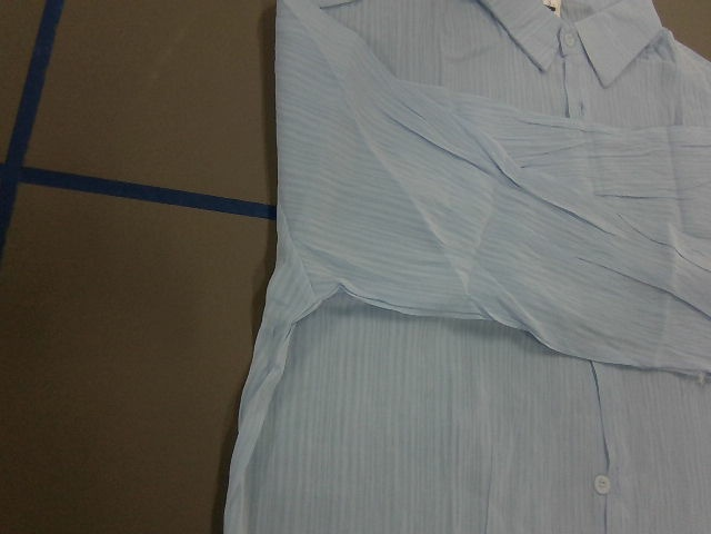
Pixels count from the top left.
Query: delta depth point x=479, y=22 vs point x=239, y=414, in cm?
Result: 13.5 centimeters
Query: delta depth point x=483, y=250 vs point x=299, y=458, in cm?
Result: 6.9 centimeters
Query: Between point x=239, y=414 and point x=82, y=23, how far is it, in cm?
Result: 26.5 centimeters
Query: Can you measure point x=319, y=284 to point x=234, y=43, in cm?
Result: 18.0 centimeters
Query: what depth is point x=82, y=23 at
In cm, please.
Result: 32.9 centimeters
